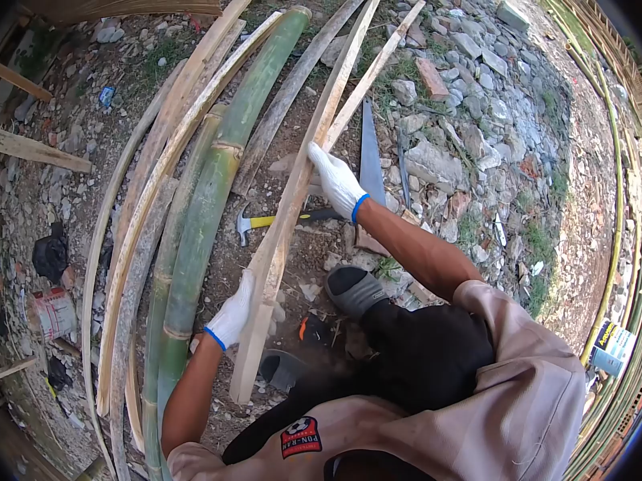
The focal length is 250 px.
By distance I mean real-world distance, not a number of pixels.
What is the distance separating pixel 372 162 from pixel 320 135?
0.186 meters

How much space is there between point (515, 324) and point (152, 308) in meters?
0.668

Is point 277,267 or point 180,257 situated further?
point 180,257

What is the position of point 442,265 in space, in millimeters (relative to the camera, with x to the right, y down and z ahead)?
(187, 39, 346)

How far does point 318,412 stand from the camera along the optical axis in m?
0.260

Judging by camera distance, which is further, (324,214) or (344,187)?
(324,214)

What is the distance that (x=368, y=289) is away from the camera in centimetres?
53.6

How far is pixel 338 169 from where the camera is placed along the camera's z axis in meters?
0.410

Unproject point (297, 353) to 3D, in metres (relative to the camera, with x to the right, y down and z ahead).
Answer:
(-0.057, 0.287, 0.579)

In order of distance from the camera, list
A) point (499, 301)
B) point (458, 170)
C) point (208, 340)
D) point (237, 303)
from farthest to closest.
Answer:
1. point (458, 170)
2. point (237, 303)
3. point (208, 340)
4. point (499, 301)

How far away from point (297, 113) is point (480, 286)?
1.815 ft

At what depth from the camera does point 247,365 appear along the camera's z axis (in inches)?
14.50

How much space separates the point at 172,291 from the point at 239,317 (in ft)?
0.599

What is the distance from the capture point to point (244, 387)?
1.186ft

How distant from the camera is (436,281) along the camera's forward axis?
36.1 cm

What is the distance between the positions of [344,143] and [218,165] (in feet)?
1.010

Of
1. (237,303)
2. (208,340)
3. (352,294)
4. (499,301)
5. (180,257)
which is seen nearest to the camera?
(499,301)

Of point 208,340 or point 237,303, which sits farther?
point 237,303

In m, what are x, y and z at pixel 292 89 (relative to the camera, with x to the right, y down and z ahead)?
(-0.064, -0.364, 0.511)

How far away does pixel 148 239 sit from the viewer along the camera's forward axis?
484mm

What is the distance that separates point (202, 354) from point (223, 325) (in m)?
0.064

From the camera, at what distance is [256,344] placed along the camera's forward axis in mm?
374

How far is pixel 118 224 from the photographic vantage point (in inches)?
19.03
